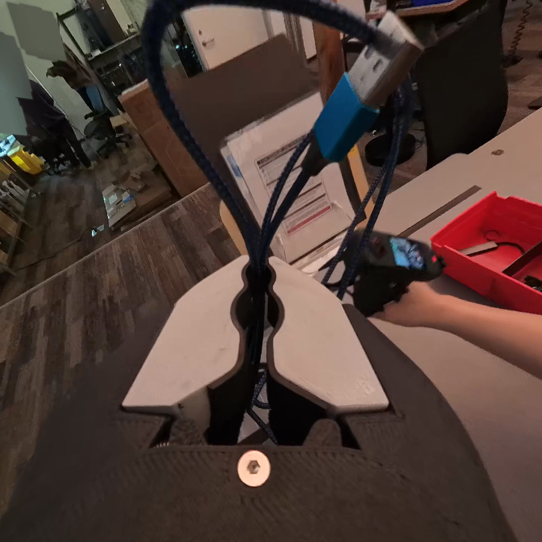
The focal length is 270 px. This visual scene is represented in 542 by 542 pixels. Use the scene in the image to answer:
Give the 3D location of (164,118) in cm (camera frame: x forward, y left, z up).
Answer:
(241.6, 94.0, 133.6)

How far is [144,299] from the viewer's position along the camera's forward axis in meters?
2.042

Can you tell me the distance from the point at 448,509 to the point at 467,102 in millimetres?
1420

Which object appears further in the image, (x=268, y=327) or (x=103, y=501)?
(x=268, y=327)

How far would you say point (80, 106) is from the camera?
446.1 cm

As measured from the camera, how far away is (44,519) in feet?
0.144

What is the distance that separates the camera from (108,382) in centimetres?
6.8

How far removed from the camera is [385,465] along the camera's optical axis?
5.0 centimetres

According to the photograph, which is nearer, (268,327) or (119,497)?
(119,497)

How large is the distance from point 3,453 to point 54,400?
349 millimetres

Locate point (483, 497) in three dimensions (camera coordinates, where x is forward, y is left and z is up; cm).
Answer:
(5.0, -3.8, -4.1)

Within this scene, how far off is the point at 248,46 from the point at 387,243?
4.340 metres

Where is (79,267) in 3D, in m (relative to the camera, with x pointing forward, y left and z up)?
(2.633, 1.887, 0.031)

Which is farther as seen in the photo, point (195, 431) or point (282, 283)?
point (282, 283)

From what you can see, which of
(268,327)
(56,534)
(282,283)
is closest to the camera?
(56,534)

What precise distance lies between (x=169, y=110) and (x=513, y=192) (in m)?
1.015

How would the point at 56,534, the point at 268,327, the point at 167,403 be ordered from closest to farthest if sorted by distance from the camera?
the point at 56,534 < the point at 167,403 < the point at 268,327

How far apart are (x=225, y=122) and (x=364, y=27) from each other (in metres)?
0.505

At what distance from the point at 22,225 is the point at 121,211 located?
89.18 inches

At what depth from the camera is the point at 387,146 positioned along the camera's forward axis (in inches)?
87.94

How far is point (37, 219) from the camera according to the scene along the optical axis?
3880 millimetres

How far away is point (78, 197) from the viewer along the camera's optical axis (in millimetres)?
3948

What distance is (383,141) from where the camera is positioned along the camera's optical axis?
2.281 meters
